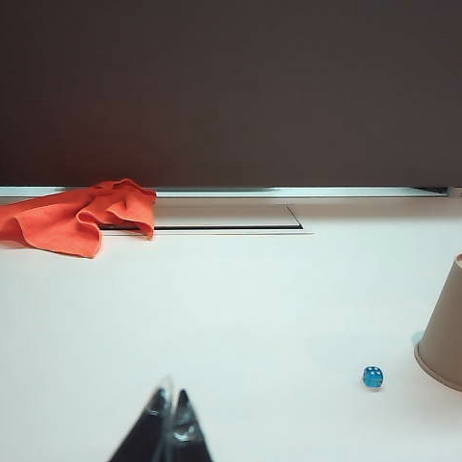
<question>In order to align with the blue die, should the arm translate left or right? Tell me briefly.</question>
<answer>Right.</answer>
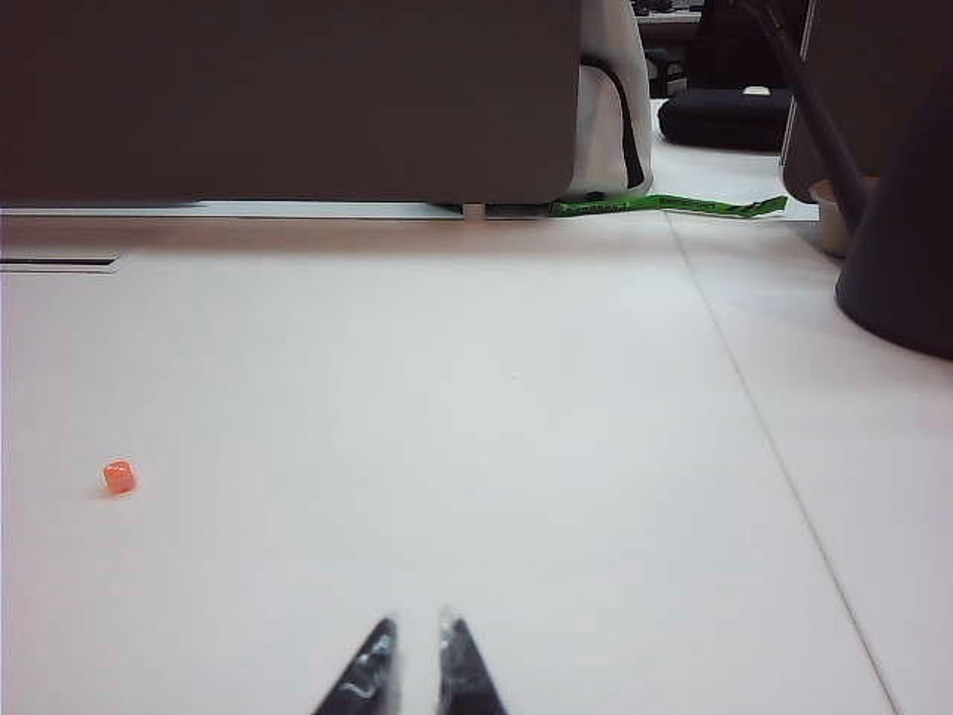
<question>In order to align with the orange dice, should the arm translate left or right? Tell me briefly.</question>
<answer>Left.</answer>
